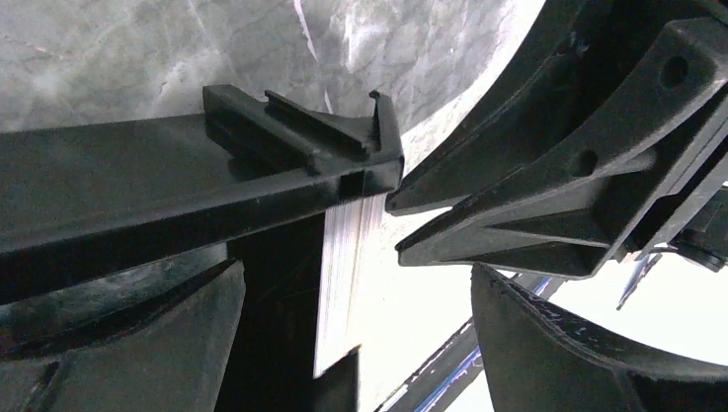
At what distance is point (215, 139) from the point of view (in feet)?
0.419

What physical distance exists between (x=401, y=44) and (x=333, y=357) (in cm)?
13.8

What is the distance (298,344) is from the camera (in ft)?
0.535

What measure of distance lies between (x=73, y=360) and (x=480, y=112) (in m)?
0.152

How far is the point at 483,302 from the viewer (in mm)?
129

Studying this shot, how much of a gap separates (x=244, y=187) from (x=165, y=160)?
1.33 inches

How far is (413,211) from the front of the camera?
0.199m

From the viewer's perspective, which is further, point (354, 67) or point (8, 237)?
point (354, 67)

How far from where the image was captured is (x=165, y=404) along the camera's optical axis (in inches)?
3.65

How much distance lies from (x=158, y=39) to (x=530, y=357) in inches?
5.34

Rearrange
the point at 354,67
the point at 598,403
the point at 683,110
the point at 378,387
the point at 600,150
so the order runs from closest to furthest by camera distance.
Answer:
the point at 598,403 → the point at 683,110 → the point at 600,150 → the point at 354,67 → the point at 378,387

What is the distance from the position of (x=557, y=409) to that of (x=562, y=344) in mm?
12

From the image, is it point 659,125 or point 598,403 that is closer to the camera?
point 598,403

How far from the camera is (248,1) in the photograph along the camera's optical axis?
5.65 inches

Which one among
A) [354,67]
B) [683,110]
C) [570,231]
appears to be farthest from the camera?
[354,67]

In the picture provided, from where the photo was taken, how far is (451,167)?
0.179 meters

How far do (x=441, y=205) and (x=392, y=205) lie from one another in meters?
0.023

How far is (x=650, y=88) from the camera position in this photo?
0.369 feet

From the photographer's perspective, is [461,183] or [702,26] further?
[461,183]

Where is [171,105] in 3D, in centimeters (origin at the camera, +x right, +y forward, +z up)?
(-6.3, 14.2, 3.3)

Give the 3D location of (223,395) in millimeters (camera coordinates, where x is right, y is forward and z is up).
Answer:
(-55, 166, -75)

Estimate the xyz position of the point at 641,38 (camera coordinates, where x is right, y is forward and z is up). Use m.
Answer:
(0.087, 0.133, 0.053)

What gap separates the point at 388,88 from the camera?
0.660 ft
